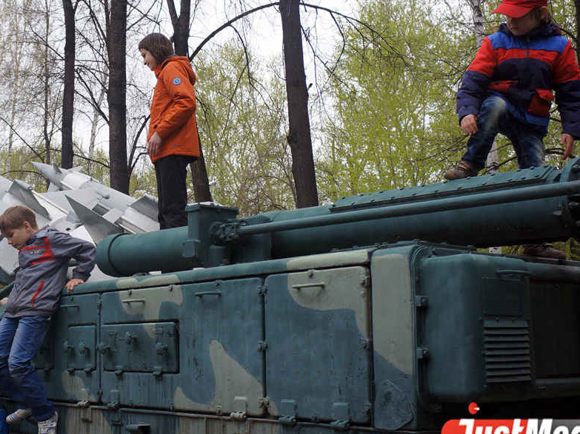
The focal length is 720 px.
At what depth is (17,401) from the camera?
5.68 metres

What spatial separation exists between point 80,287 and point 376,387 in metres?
2.82

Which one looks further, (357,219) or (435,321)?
(357,219)

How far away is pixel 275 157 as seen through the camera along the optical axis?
1035 inches

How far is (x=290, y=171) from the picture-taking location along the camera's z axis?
25.8 metres

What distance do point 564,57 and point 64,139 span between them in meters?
13.3

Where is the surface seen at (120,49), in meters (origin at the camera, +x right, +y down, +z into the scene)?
(-2.83, -2.79, 12.01)

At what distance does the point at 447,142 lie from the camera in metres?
14.6

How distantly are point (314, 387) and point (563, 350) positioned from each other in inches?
51.3

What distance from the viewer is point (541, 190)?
10.9ft

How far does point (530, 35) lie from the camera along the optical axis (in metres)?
4.47

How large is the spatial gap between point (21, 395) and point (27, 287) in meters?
0.81

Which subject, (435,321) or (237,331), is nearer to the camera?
(435,321)

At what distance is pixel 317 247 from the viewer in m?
4.65

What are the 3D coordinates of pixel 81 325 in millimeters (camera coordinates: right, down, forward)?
(-1518, 791, 5251)

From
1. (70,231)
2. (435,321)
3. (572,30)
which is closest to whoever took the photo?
(435,321)

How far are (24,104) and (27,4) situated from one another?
4076mm

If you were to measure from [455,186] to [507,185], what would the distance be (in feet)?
1.11

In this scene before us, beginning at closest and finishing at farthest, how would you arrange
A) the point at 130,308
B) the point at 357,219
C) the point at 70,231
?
the point at 357,219 < the point at 130,308 < the point at 70,231

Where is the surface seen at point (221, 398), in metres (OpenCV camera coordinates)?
(-0.39, 1.03, 4.10)

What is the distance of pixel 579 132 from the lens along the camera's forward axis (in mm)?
4365

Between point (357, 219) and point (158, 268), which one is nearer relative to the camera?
point (357, 219)

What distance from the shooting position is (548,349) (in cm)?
363
